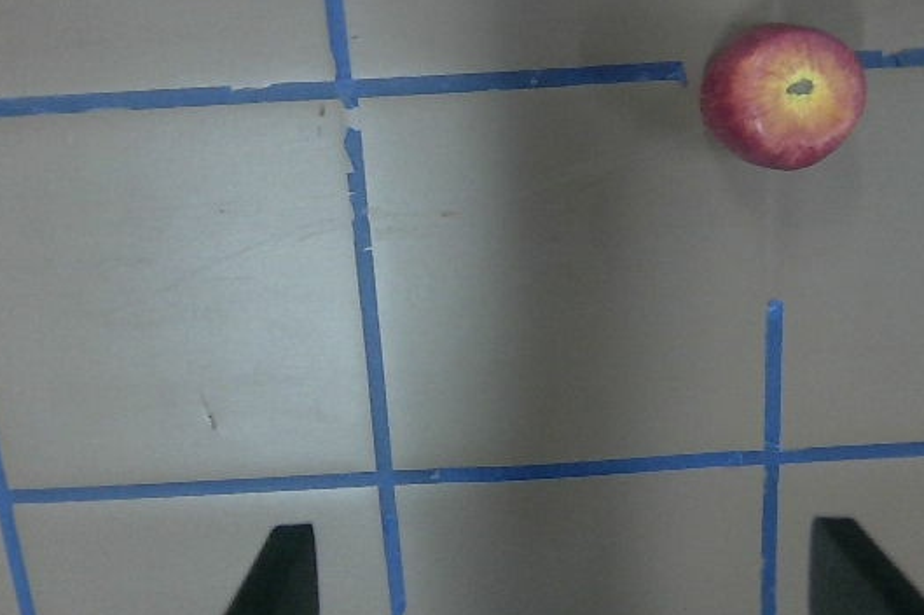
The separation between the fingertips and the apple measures 29 centimeters.
